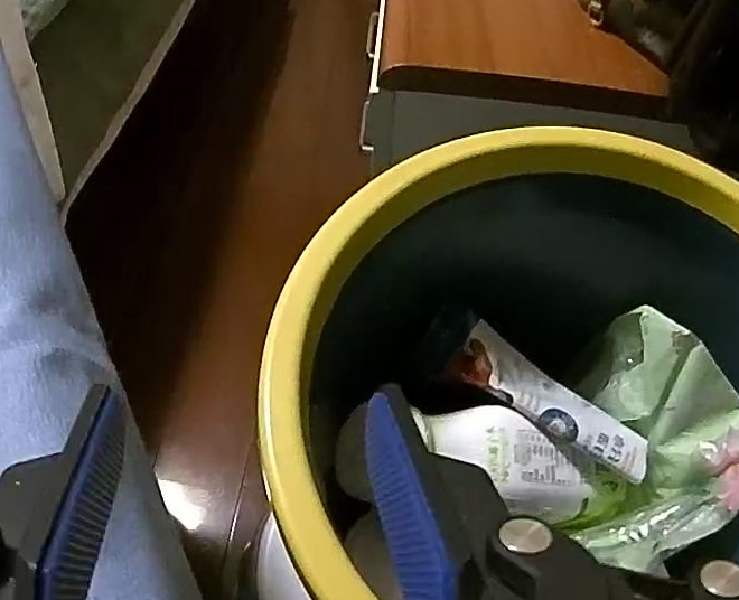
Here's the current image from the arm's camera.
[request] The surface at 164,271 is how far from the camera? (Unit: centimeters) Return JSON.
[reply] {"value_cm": 117.3}
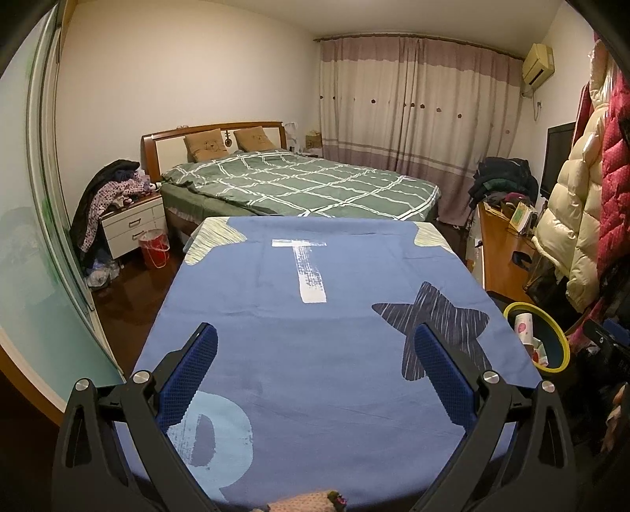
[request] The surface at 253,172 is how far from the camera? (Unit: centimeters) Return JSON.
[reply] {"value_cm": 197.3}
